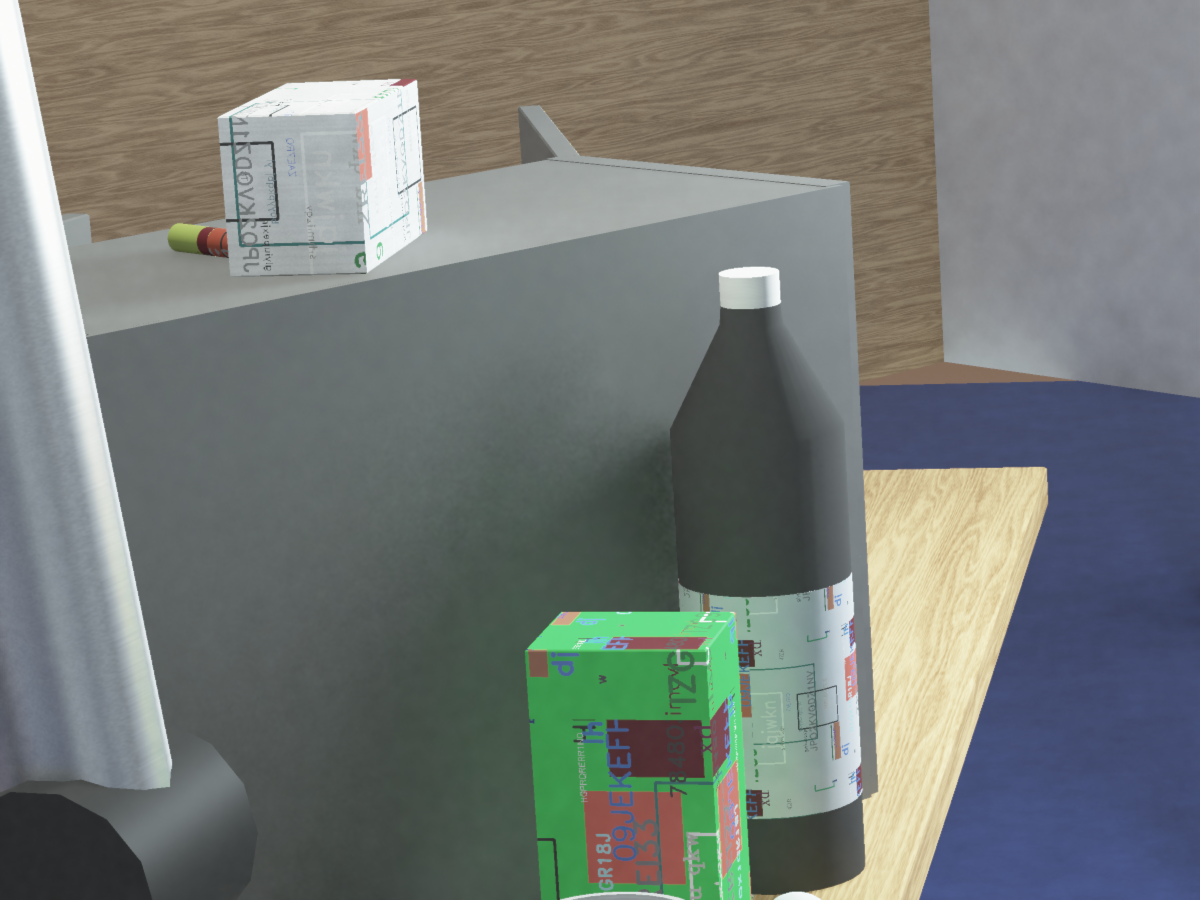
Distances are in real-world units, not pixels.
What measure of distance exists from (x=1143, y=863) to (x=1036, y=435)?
204.0 centimetres

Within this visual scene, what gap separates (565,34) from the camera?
6019 millimetres

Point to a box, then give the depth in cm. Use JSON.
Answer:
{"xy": [322, 178], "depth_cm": 194.7}

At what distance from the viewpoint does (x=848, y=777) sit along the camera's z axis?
206.3 cm

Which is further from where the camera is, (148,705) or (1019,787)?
(1019,787)

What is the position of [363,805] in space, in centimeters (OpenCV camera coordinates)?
(-11.4, 17.2, 197.1)

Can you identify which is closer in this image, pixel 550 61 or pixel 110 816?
pixel 110 816

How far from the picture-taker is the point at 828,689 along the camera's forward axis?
204.5 centimetres

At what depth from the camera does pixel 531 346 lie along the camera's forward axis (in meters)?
2.009

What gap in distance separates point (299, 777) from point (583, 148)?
417.2cm

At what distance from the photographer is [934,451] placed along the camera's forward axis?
597.5 cm

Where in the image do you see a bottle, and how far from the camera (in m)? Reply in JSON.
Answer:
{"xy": [776, 581], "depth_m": 2.023}

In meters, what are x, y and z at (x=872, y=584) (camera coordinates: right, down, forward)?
(0.178, 0.088, 2.671)

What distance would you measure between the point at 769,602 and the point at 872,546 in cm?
75.6

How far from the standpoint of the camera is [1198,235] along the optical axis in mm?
6179

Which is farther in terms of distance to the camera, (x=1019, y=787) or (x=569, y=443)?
(x=1019, y=787)

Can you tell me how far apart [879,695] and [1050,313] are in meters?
4.084

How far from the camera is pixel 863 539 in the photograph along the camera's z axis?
2188 mm

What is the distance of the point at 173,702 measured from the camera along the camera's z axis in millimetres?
1887
